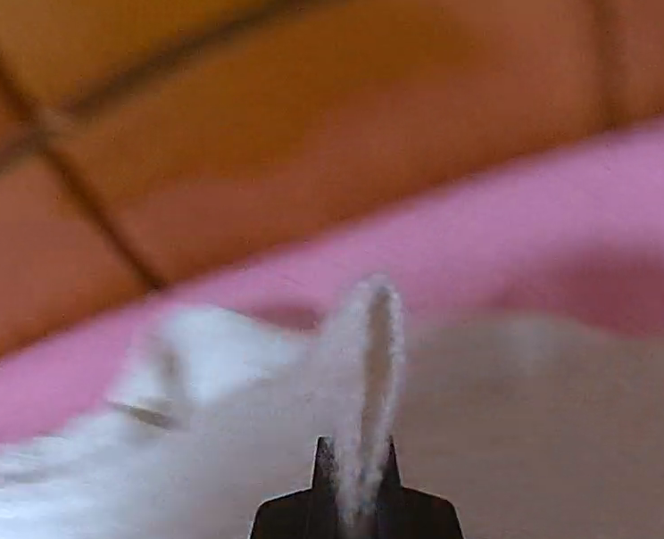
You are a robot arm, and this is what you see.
Taking depth into account, the surface at 140,242 and the surface at 340,256 are 16 cm apart.
The surface at 388,242 lies at a distance from the surface at 643,120 of about 22 cm.
The distance from the camera to the surface at 2,330 minus the distance to the surface at 51,115 comes out to 11 cm.
Measured from the camera, the surface at 234,314 is 26 cm away.
distance from the surface at 51,115 to the surface at 2,330 is roughly 22 cm
The picture puts the surface at 340,256 at a depth of 35 cm.
The surface at 140,242 appears at a camera distance of 40 cm.
